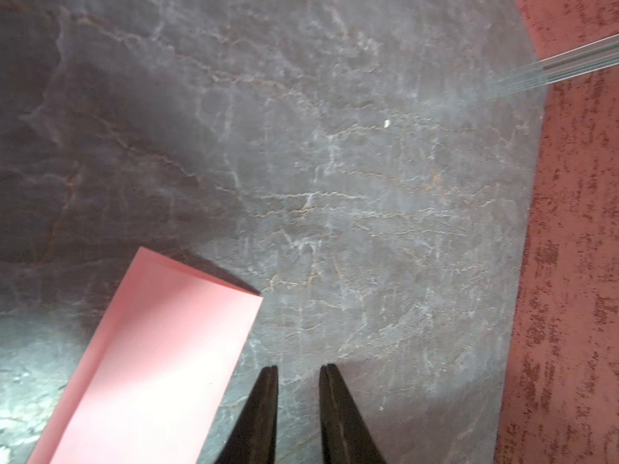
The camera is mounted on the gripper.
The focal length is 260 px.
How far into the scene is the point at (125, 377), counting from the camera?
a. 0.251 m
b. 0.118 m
b
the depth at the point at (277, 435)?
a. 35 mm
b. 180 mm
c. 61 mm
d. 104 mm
b
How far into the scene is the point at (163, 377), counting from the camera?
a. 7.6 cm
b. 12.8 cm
b
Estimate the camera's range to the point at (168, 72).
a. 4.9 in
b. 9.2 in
a
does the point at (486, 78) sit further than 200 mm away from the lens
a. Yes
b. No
a
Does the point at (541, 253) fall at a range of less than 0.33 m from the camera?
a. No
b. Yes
a
